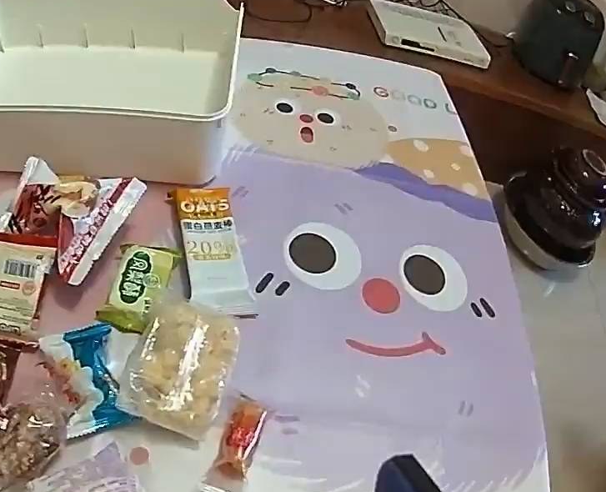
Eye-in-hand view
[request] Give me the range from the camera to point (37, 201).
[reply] About 0.322 metres from the camera.
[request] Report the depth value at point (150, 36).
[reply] About 0.554 metres from the camera.
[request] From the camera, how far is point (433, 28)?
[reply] It's roughly 1.356 metres from the lens.
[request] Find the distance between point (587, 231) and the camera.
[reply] About 1.320 metres.
